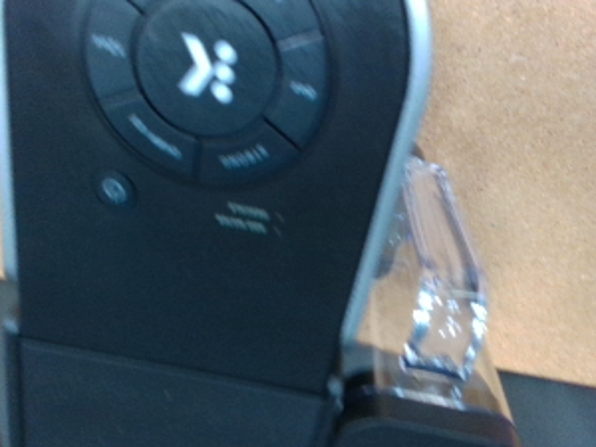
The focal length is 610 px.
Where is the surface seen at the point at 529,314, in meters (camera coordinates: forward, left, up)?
(0.565, -0.215, -0.085)

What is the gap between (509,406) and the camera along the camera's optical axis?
577mm

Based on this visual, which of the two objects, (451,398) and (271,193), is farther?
(451,398)

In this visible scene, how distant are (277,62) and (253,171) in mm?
33

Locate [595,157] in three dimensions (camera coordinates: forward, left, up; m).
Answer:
(0.488, -0.239, 0.053)

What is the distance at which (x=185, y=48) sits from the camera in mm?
162

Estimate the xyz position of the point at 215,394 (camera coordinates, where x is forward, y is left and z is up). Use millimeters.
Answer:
(221, 30, -62)

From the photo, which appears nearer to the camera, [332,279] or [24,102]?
[24,102]

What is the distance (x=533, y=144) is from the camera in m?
0.49

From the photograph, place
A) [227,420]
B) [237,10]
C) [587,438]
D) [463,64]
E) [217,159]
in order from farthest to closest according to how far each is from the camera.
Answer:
1. [587,438]
2. [463,64]
3. [227,420]
4. [217,159]
5. [237,10]

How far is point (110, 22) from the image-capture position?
0.16 meters

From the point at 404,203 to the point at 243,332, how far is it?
0.404 feet

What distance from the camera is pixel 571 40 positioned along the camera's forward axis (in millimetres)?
447

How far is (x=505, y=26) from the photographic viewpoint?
44.5 centimetres

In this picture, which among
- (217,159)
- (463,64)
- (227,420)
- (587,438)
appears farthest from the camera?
(587,438)

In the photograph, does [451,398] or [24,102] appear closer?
[24,102]

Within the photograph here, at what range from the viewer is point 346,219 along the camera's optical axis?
0.18m

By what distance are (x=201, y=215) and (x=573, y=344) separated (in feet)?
1.65

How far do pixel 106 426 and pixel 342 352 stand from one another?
95 millimetres

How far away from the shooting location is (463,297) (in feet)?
0.81

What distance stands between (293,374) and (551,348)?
446 mm

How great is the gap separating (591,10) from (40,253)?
41.3 cm

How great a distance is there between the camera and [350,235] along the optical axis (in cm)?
18.7
